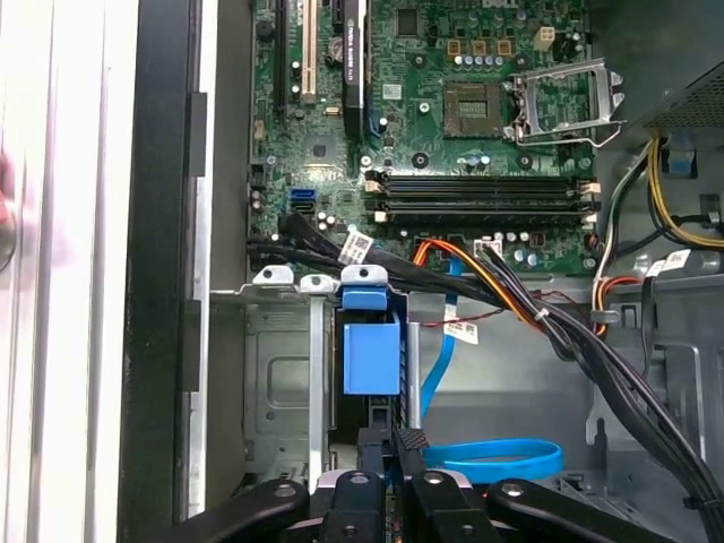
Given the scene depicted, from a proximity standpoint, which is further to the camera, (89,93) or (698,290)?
(89,93)

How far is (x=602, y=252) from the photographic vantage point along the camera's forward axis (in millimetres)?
310

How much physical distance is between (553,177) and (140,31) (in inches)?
10.37

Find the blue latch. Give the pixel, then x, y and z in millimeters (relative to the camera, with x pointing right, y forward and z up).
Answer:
[372,355], at (5, 167, -29)

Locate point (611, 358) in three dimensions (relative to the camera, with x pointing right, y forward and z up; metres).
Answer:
(0.132, 0.232, -0.042)

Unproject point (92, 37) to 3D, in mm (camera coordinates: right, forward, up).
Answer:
(-207, 343, 185)

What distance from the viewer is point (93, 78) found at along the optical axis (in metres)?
0.340

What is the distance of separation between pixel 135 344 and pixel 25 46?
332 mm

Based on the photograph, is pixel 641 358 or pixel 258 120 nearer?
pixel 641 358

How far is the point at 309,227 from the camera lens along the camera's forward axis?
0.836 ft

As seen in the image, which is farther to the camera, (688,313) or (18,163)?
(18,163)

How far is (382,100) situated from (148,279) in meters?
0.231

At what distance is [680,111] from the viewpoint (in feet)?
0.880

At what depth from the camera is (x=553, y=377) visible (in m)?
0.323

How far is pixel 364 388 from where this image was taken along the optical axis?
16.5 centimetres

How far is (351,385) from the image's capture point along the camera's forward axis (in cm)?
16.5

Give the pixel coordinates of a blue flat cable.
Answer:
(497, 459)

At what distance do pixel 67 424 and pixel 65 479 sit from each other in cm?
3.8

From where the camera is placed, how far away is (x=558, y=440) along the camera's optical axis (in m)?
0.318
